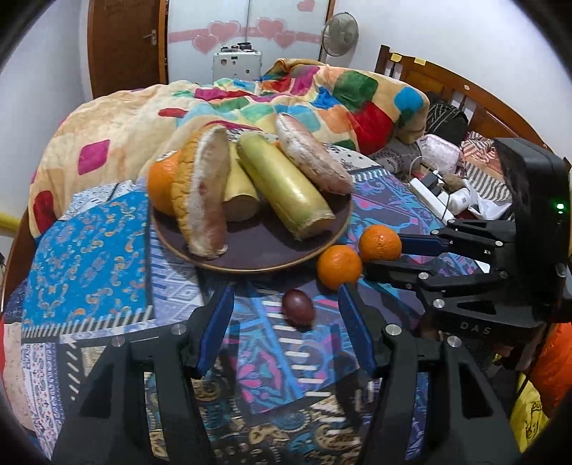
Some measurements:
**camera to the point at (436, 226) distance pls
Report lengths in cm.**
22.1 cm.

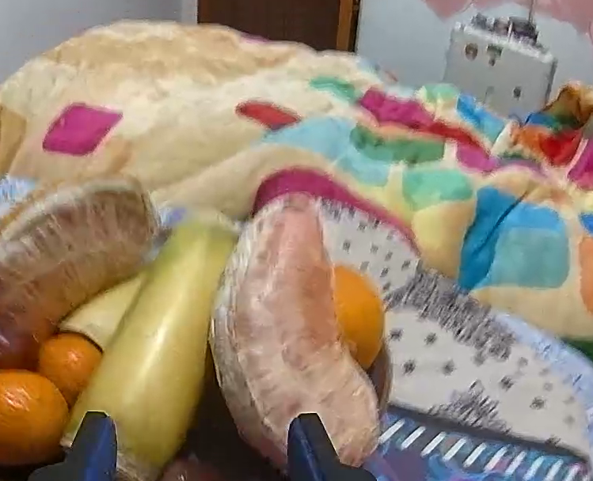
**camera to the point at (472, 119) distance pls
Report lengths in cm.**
89.6 cm.

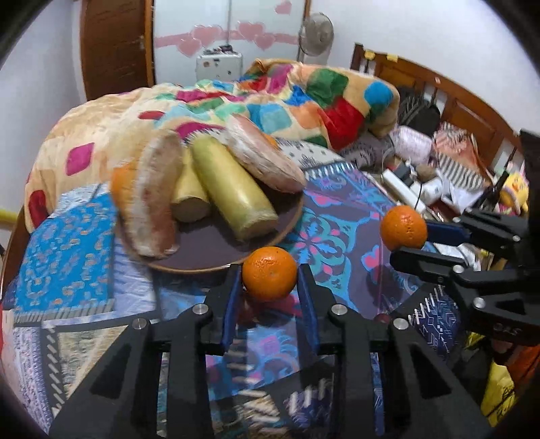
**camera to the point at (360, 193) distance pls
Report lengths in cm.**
23.7 cm.

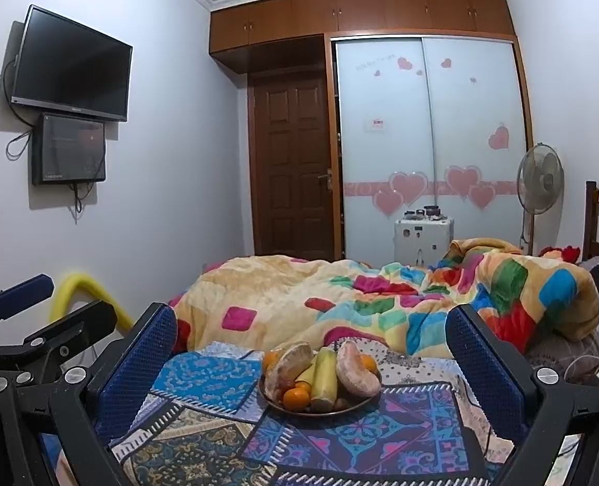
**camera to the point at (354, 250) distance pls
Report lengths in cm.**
235.9 cm.

